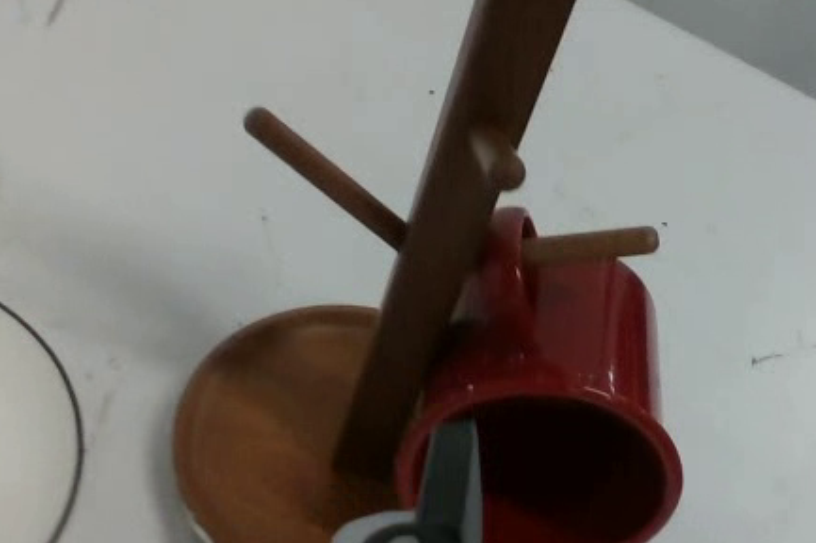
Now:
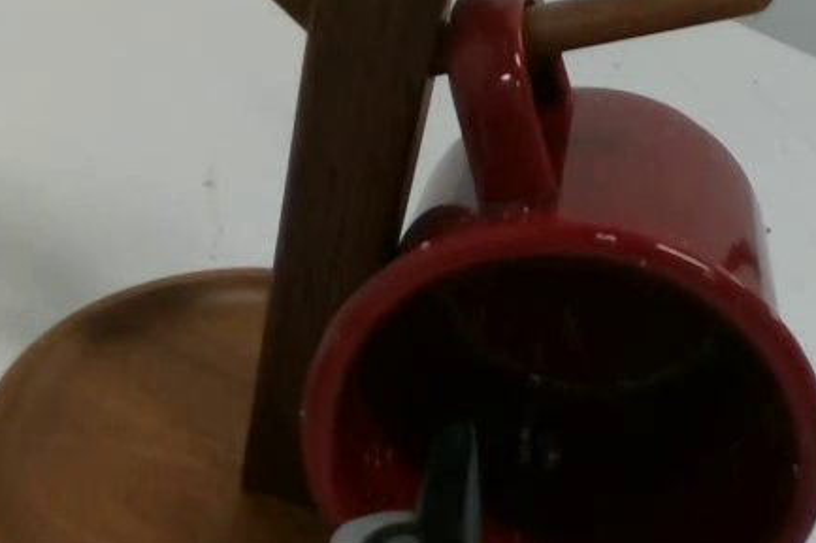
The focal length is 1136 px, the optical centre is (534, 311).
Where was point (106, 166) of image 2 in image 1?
[189, 207]
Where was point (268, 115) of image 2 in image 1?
hidden
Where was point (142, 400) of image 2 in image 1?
[261, 410]
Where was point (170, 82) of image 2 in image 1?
[219, 121]
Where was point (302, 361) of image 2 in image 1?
[378, 407]
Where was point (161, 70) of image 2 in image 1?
[210, 111]
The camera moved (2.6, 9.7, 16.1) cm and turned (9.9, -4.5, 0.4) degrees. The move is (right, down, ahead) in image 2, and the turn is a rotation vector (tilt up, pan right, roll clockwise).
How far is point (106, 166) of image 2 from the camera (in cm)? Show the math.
In image 1: (189, 207)
Lens distortion: small
Without the rotation = (189, 207) rotated by (-9.9, 4.5, -0.4) degrees = (285, 406)
Disparity in y = 406 - 166 = 240 px
Pixels from centre = 406 - 311 = 95 px
Depth = (focal length * move down - pixels from centre * move ahead) / disparity = (1136 * 9.7 - 95 * 16.1) / 240 = (11019.2 - 1529.5) / 240 = 9489.7 / 240 = 39.5 cm
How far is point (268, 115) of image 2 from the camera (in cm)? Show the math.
In image 1: hidden, so can't triangulate
Depth ~ 45.1 cm
